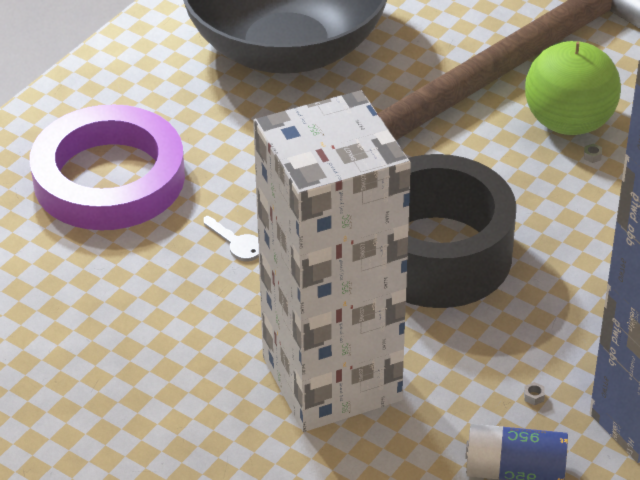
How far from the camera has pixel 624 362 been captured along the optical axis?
1.169m

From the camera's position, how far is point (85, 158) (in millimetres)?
1419

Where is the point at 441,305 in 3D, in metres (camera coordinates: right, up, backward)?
(0.083, -0.045, -1.303)

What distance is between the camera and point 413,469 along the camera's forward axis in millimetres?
1202

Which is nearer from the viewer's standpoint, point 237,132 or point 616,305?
point 616,305

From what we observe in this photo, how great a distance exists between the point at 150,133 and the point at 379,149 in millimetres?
337

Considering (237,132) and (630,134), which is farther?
(237,132)

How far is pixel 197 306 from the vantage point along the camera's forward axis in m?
1.307

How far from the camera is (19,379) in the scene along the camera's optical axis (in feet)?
4.132

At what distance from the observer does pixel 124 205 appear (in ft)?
4.426

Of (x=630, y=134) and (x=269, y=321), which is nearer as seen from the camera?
(x=630, y=134)

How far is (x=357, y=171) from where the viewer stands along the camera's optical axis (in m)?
1.092

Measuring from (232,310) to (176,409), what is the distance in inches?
3.77

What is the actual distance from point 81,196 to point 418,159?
24.1 cm

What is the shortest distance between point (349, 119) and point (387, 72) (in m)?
0.371

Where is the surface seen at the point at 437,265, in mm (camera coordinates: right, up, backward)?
(79, -17, -1276)

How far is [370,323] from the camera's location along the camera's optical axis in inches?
46.43
